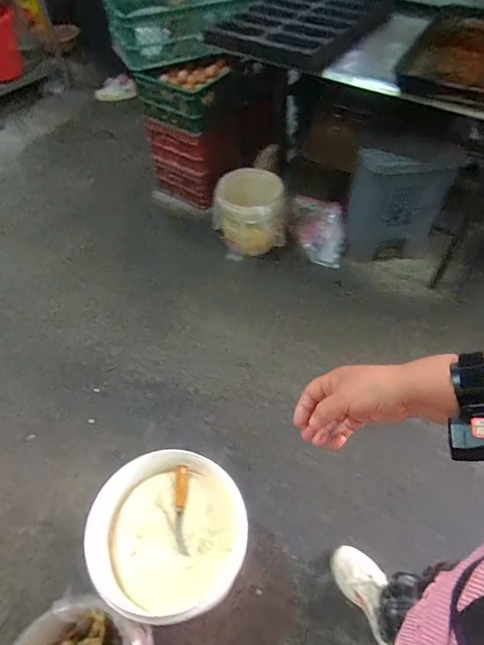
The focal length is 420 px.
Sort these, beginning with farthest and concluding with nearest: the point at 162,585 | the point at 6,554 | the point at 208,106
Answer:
the point at 208,106
the point at 6,554
the point at 162,585

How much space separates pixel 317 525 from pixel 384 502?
203 millimetres

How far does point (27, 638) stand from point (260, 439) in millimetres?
731

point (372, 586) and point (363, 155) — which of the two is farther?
point (363, 155)

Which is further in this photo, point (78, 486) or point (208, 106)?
point (208, 106)

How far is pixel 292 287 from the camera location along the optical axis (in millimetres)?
1744

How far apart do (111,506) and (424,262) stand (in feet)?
4.93

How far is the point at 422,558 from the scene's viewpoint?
1.14 metres

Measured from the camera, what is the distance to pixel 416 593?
0.78 m

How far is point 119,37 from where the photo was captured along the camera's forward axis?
164.5cm

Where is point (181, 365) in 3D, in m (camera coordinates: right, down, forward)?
(-0.213, 0.150, 1.472)

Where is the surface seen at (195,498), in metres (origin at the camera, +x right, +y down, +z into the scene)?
(-0.103, 0.392, 0.939)

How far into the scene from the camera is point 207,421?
134.2 centimetres

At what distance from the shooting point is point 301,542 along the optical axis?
115.9 cm

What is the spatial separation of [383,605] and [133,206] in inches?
64.49

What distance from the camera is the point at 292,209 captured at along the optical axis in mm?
1789

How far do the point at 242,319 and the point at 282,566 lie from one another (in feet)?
2.82

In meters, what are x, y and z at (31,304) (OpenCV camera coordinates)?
(-0.846, -0.074, 1.701)

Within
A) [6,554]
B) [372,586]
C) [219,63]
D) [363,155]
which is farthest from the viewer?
[219,63]

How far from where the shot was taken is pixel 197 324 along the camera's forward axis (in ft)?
5.28

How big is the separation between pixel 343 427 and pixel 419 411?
9.8 centimetres

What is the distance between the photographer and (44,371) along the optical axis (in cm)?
150.5
